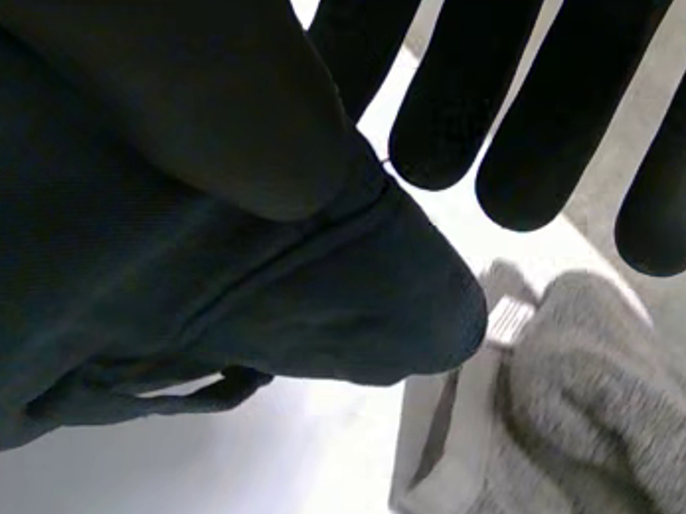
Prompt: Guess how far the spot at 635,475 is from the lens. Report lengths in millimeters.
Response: 296

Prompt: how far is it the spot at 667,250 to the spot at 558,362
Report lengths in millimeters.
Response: 183

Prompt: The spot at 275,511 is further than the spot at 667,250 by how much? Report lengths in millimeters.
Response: 127

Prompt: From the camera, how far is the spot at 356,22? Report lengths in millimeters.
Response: 134

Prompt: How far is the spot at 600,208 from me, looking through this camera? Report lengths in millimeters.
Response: 679

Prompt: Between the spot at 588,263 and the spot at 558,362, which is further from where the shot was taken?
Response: spot at 588,263

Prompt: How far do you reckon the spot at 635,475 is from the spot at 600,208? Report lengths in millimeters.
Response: 420

